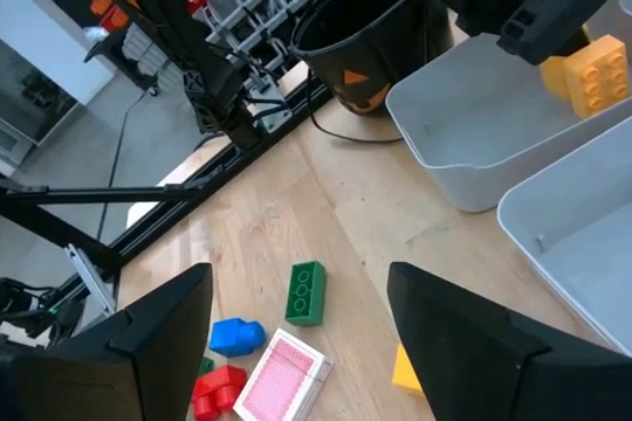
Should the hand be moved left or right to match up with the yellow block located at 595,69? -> The answer is right.
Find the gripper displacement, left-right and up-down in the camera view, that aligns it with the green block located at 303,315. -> 0.030m to the right and 0.176m down to line up with the green block located at 303,315.
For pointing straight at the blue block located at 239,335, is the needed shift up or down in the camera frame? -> Shift down.
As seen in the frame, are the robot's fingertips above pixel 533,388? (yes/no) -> Yes.
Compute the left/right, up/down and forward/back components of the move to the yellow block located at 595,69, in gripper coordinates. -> In the end effector's own frame, reaching the yellow block located at 595,69 takes a move of 0.237m to the right, 0.058m up and 0.204m forward.
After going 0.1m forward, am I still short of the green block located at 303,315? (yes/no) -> yes
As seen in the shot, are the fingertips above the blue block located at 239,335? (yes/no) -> Yes.
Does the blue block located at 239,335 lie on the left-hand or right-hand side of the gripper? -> My answer: left.
